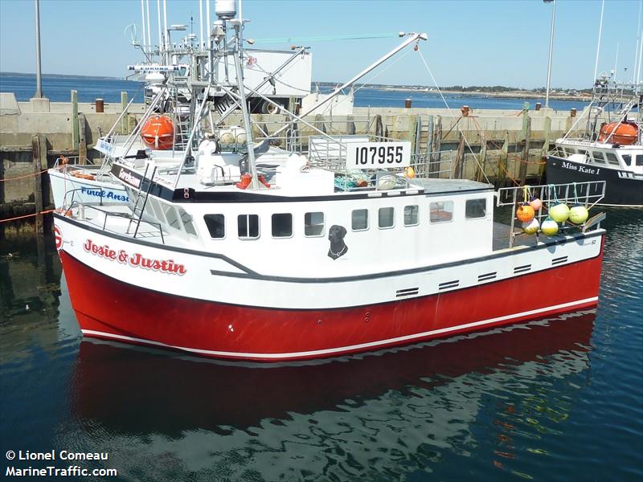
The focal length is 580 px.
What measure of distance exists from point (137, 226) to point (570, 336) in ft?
34.9

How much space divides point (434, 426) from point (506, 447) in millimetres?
1285

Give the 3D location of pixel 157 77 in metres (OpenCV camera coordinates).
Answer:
(-3.89, -3.89, 13.78)

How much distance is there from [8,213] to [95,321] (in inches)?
470

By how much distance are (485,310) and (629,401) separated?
364cm

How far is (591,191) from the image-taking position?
100.0ft

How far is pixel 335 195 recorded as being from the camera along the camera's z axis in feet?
39.2

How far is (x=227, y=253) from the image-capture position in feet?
38.0

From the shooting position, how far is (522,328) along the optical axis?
48.2 ft

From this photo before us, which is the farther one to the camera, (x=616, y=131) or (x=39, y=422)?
(x=616, y=131)

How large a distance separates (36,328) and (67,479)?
6.05 metres

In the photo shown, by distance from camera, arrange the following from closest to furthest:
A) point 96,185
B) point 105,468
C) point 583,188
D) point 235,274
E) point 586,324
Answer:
point 105,468 < point 235,274 < point 586,324 < point 96,185 < point 583,188

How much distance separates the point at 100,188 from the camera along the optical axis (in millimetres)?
17656

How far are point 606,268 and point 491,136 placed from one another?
13.3 metres

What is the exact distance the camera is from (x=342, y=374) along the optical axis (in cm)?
1212

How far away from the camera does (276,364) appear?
12266mm

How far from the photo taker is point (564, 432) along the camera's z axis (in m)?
10.6

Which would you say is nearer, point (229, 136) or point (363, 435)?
point (363, 435)

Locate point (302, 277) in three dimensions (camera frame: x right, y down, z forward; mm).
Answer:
(-384, 744, 11773)

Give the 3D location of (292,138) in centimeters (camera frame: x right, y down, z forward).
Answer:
(-71, -255, 1442)

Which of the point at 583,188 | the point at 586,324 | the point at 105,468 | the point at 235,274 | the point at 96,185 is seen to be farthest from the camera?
the point at 583,188

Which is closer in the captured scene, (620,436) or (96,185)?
(620,436)

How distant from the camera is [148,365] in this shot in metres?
12.0
